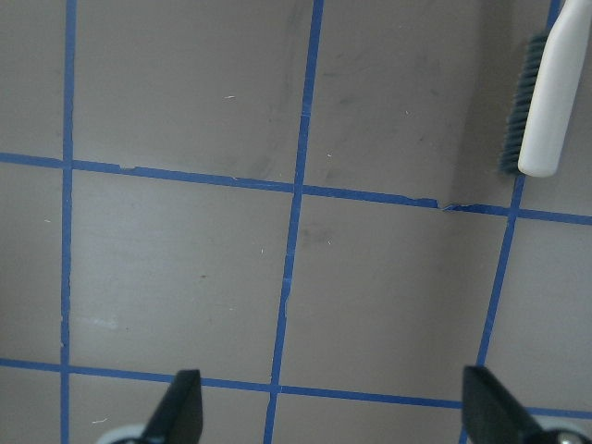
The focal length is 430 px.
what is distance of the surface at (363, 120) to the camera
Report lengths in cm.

44.8 centimeters.

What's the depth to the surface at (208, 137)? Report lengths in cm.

Close to 44.9 centimeters.

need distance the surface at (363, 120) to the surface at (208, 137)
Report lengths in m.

It comes to 0.163 meters.

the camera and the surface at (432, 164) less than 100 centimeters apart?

yes

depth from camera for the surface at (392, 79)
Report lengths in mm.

Roughly 440 millimeters.

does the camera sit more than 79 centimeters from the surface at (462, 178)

no

